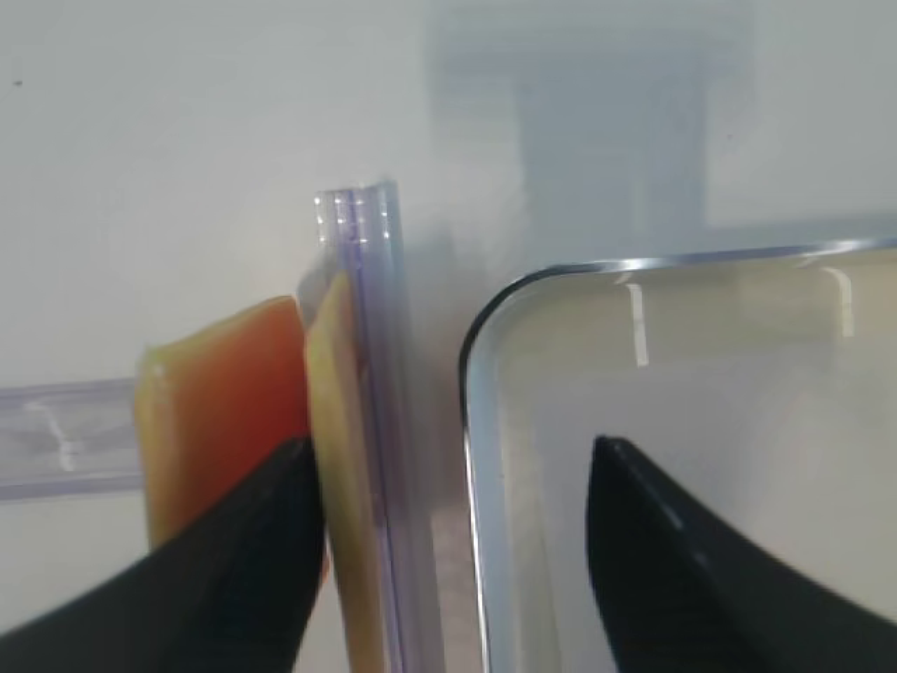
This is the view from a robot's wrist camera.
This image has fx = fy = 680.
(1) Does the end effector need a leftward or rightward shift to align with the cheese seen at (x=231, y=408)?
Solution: left
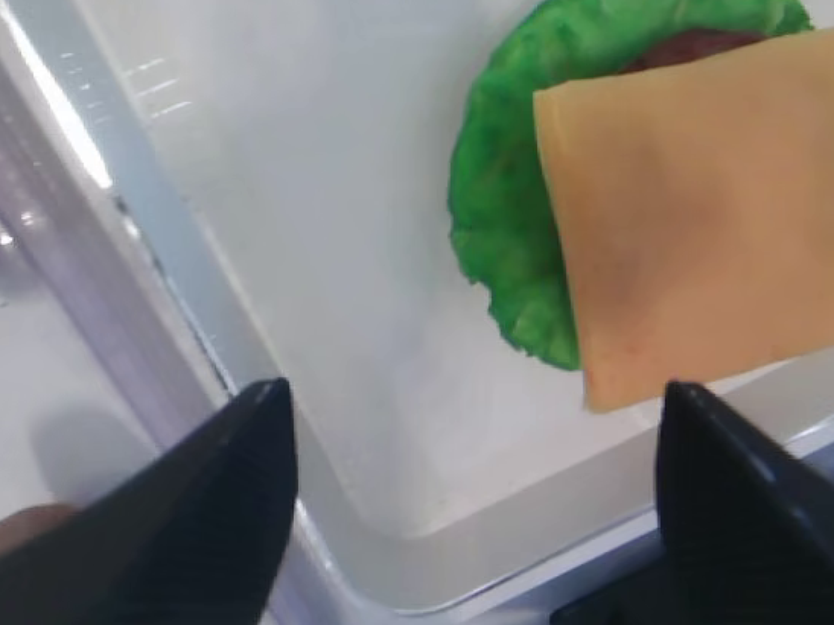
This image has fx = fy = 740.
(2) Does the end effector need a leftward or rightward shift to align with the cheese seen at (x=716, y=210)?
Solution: right
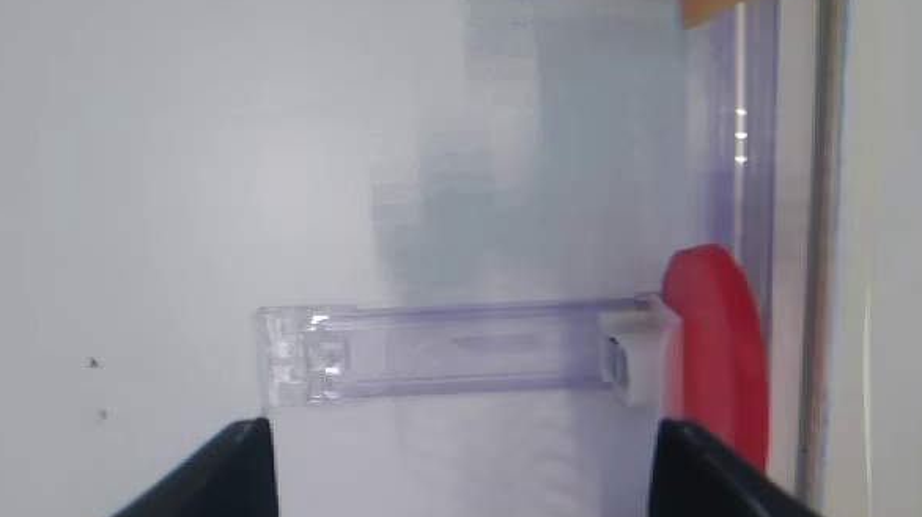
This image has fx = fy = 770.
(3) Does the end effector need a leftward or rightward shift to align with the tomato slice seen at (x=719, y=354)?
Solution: right
